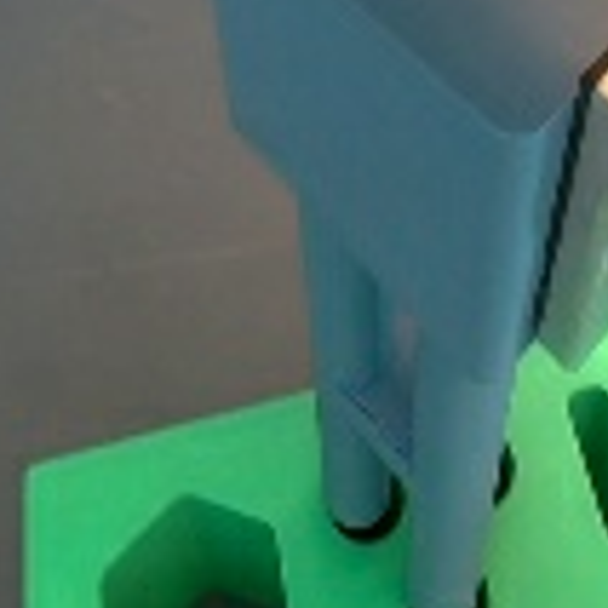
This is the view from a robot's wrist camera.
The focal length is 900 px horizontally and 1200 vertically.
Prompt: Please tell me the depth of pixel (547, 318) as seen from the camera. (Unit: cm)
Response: approx. 15 cm

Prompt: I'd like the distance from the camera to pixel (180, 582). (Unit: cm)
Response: approx. 27 cm

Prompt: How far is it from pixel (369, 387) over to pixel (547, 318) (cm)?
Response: approx. 6 cm

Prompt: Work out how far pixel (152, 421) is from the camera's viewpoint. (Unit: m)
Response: approx. 0.33 m

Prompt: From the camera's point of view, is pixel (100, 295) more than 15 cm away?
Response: yes

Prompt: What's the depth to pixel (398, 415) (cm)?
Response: approx. 20 cm

